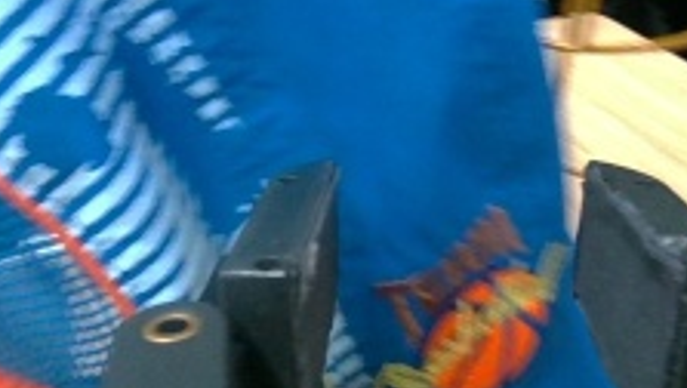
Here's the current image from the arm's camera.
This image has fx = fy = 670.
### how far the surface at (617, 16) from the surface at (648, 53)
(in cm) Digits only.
102.2

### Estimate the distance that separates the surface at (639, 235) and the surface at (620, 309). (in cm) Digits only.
1.2

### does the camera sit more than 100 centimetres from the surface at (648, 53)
no

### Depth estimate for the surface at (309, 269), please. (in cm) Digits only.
7.9

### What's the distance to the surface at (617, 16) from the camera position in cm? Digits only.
159.2

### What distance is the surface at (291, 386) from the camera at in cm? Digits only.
7.8

